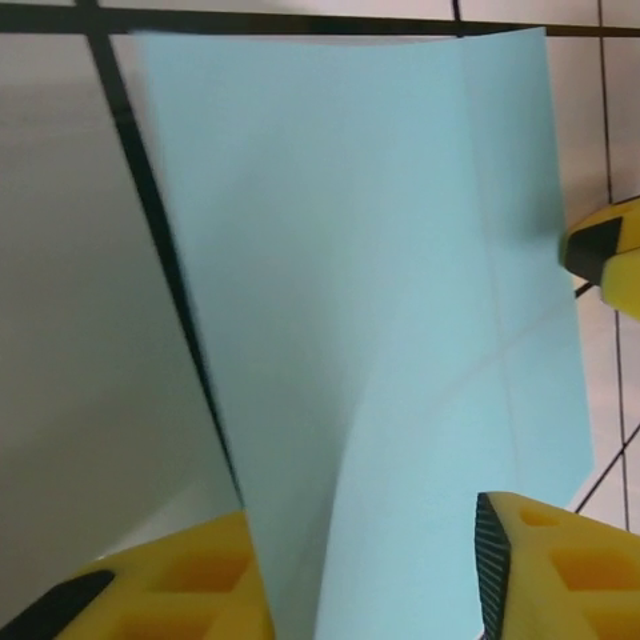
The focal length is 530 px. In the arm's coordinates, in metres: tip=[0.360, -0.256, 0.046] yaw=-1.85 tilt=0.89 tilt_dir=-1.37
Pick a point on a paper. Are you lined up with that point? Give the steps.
Paper: at (366, 207)
Where the gripper would land if lowered straight down: (281, 465)
Offset right in the picture ≈ 0.026 m
Offset up in the picture ≈ 0.059 m
Picture right, in the arm's axes = (cos(yaw), sin(yaw)) = (cos(-1.85), sin(-1.85)) = (-0.276, -0.961)
Picture up, in the arm's axes = (-sin(yaw), cos(yaw)) = (0.961, -0.276)
Move = offset right × picture right + offset up × picture up = 0.026 × (-0.276, -0.961) + 0.059 × (0.961, -0.276) = (0.050, -0.041) m
New position = tip + move = (0.360, -0.256) + (0.050, -0.041) = (0.410, -0.297) m
Distance to move = √(0.050² + (-0.041)²) = 0.065 m
Lined up (within 0.02 m)? 0.065 ≥ 0.02, so no
